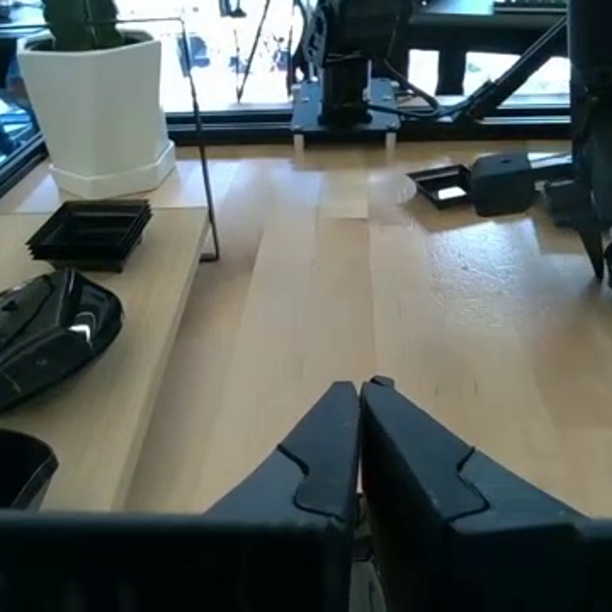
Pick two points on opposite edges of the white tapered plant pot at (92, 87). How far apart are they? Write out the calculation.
Actual span ≈ 11.7 cm
Edge pixels: (38, 120), (160, 105)
Apparent span = √((160 - 38)² + (120 - 105)²) = 123 px
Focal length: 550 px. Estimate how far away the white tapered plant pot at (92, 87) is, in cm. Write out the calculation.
Depth = focal length · actual span / apparent span = 550 · 11.7 / 123 = 52.3 cm
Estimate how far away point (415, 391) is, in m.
0.331
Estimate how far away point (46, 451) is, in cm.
20.7
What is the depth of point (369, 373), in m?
0.346
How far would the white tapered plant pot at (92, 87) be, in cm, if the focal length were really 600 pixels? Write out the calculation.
Depth = focal length · actual span / apparent span = 600 · 11.7 / 123 = 57.1 cm
